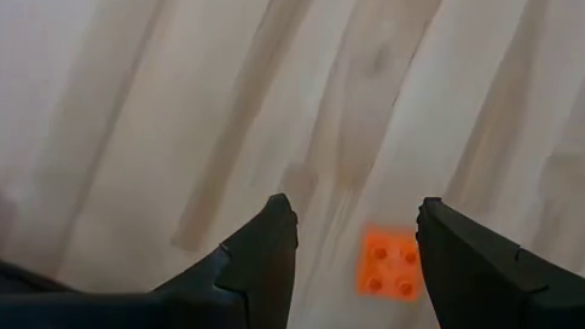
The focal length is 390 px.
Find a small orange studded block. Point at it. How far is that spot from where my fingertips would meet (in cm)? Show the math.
Where the fingertips would meet: pixel (358, 213), depth ≈ 11.0 cm
Small orange studded block: pixel (389, 263), depth ≈ 20.1 cm
Forward = object depth − fingertip depth = 20.1 − 11.0 = 9.1 cm
Right of the fingertips ≈ 2.4 cm
Down from the fingertips ≈ 4.1 cm
Distance = √(forward² + right² + down²) = √(9.1² + 2.4² + 4.1²) = 10.3 cm
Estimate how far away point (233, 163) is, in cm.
21.9
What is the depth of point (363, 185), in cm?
22.0
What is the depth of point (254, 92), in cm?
21.7
